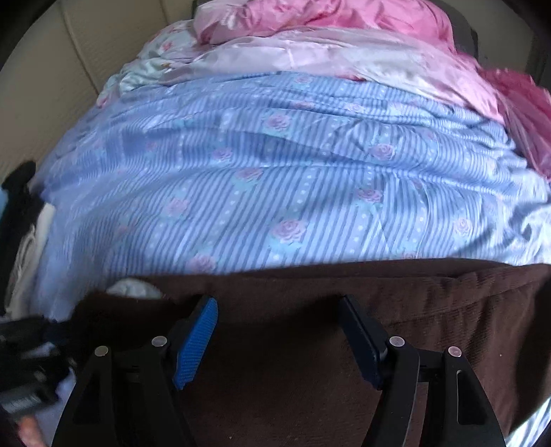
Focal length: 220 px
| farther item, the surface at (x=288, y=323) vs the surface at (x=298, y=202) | The surface at (x=298, y=202) |
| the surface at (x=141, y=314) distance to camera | 11 centimetres |
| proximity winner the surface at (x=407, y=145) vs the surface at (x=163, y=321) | The surface at (x=163, y=321) |
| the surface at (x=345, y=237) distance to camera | 15 centimetres |
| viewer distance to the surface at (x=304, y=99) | 22 centimetres |
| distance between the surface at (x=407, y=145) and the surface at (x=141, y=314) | 25 centimetres |
